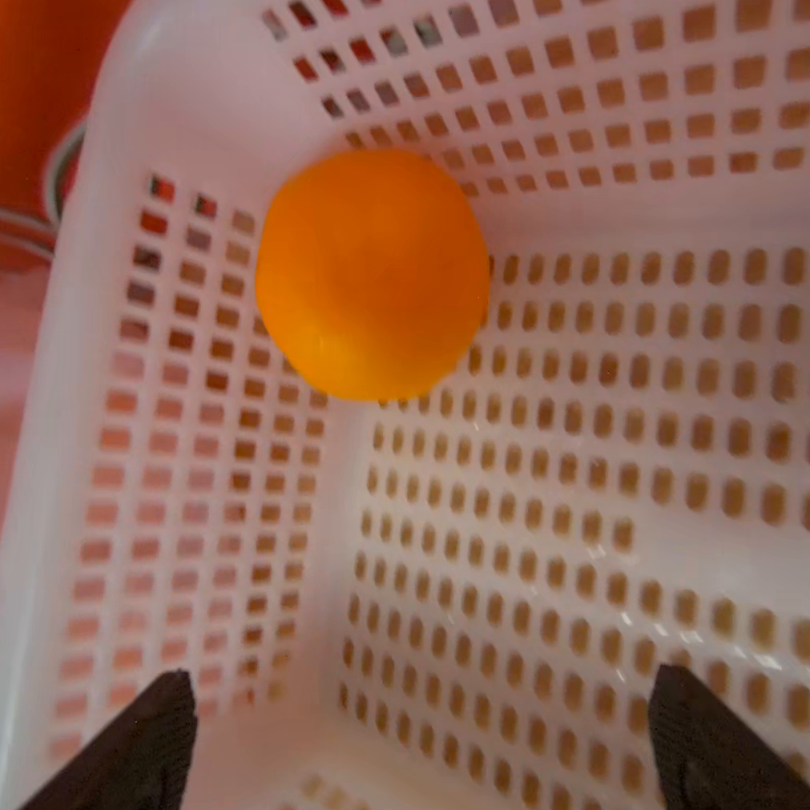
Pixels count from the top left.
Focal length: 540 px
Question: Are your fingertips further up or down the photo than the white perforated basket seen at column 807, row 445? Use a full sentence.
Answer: The fingertips are further down in the photo.

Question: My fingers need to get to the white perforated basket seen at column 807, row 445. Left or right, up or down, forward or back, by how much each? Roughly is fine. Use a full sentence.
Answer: From the current fingertip position, the white perforated basket seen at column 807, row 445 is reached by moving 10 cm right, 1 cm up and 6 cm forward.

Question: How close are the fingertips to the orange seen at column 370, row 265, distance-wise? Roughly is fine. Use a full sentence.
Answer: From the fingertips, the distance to the orange seen at column 370, row 265 comes to 10 cm.

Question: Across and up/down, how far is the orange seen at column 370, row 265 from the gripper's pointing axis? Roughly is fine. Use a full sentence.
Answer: The alignment correction needed for the orange seen at column 370, row 265 in the gripper frame is 2 cm left and 5 cm up.

